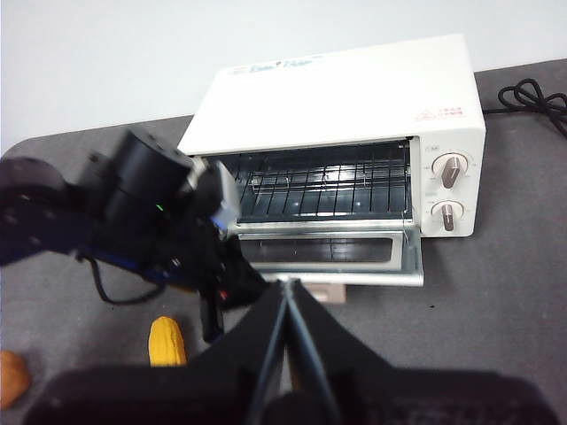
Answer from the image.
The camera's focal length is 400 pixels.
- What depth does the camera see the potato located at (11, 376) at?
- about 20.4 inches
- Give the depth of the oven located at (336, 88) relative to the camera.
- about 20.3 inches
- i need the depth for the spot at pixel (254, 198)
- about 25.4 inches
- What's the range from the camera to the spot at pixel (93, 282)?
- about 26.0 inches
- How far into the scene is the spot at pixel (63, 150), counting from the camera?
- about 38.8 inches
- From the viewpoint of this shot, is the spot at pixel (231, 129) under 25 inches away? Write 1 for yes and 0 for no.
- 1
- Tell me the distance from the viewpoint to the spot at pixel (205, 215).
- about 14.2 inches
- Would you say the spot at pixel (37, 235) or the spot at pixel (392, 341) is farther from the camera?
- the spot at pixel (392, 341)
